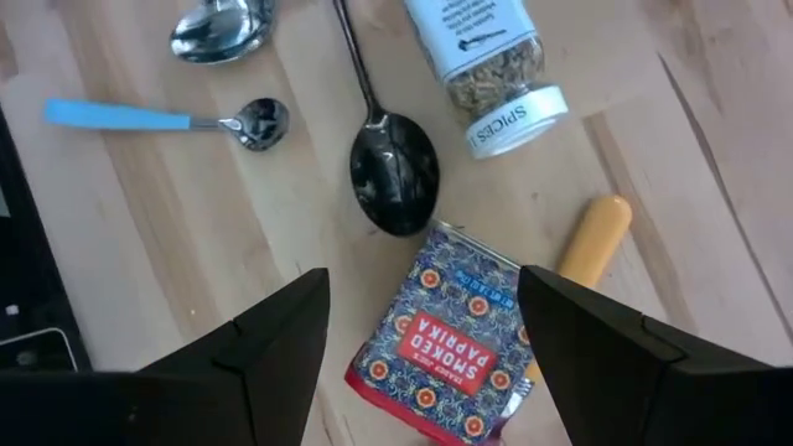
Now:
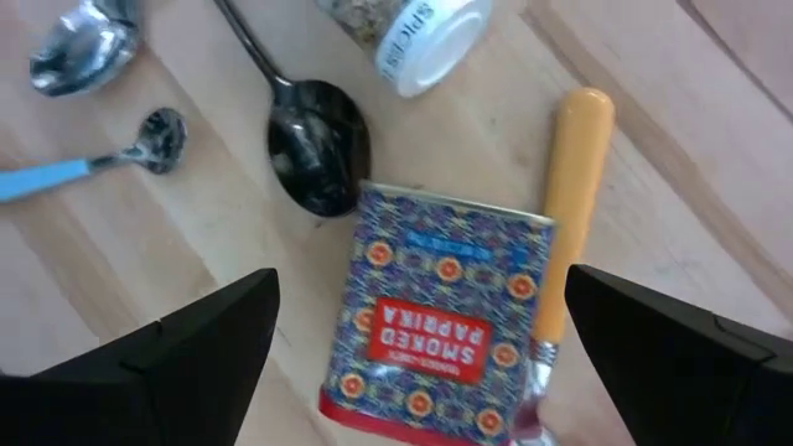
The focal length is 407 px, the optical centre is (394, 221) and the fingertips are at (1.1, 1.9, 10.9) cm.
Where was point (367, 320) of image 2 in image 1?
[405, 324]
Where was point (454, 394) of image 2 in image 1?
[453, 398]
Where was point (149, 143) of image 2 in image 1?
[251, 123]
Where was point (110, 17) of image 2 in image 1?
[250, 9]
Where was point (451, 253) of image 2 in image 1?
[484, 295]
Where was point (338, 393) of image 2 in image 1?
[366, 372]
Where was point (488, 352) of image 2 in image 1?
[488, 374]
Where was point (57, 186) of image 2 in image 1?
[157, 131]
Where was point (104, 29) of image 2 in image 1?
[244, 16]
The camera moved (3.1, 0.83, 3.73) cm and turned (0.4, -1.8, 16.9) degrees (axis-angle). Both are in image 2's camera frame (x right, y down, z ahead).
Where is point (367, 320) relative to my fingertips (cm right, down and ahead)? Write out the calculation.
Same point in image 1: (405, 324)
Lens distortion: small
With the camera's turn undone = (405, 324) rotated by (-0.4, 1.8, -16.9) degrees = (448, 318)
Disparity in x = 448 - 367 = 81 px
Pixels from centre = 448 - 394 = 54 px
Depth = (focal length * move right - pixels from centre * move ahead) / disparity = (407 * 3.1 - 54 * 3.73) / 81 = (1261.7 - 201.42) / 81 = 1060.28 / 81 = 13.1 cm
Right of the camera = (x - centre x) * depth / focal length = (367 - 394) * 13.1 / 407 = -0.9 cm
Down from the camera = (y - centre y) * depth / focal length = (320 - 221) * 13.1 / 407 = 3.2 cm
From the fingertips = (right, down, depth) - fingertips = (-0.9, 3.2, 13.1) - (1.1, 1.9, 10.9) = (-2.0, 1.3, 2.2) cm
Would the fingertips close on that exact spot? no
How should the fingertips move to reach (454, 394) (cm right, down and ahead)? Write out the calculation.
Same point in image 1: (453, 398)
Lens distortion: small
With the camera's turn undone = (453, 398) rotated by (-0.4, 1.8, -16.9) degrees = (516, 376)
Disparity in x = 516 - 454 = 62 px
Pixels from centre = 516 - 394 = 122 px
Depth = (focal length * move right - pixels from centre * move ahead) / disparity = (407 * 3.1 - 122 * 3.73) / 62 = (1261.7 - 455.06) / 62 = 806.64 / 62 = 13.0 cm
Right of the camera = (x - centre x) * depth / focal length = (454 - 394) * 13.0 / 407 = 1.9 cm
Down from the camera = (y - centre y) * depth / focal length = (394 - 221) * 13.0 / 407 = 5.5 cm
From the fingertips = (right, down, depth) - fingertips = (1.9, 5.5, 13.0) - (1.1, 1.9, 10.9) = (0.8, 3.6, 2.1) cm
Would the fingertips close on that exact spot? no
